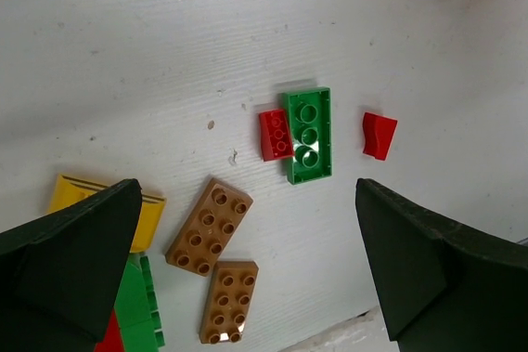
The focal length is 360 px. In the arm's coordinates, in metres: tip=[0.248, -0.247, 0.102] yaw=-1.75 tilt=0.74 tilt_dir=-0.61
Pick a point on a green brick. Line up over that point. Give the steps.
Green brick: at (307, 107)
Going straight down, the gripper lands at: (199, 141)
Offset right in the image ≈ 0.074 m
Offset up in the image ≈ 0.019 m
Image right, in the arm's axes = (cos(yaw), sin(yaw)) = (cos(-1.75), sin(-1.75)) = (-0.178, -0.984)
Image up, in the arm's axes = (-sin(yaw), cos(yaw)) = (0.984, -0.178)
Move = offset right × image right + offset up × image up = 0.074 × (-0.178, -0.984) + 0.019 × (0.984, -0.178) = (0.006, -0.076) m
Target = tip + move = (0.248, -0.247) + (0.006, -0.076) = (0.254, -0.323) m
Distance to move = √(0.006² + (-0.076)²) = 0.076 m
Lined up before the move (within 0.02 m)? 0.076 ≥ 0.02, so no
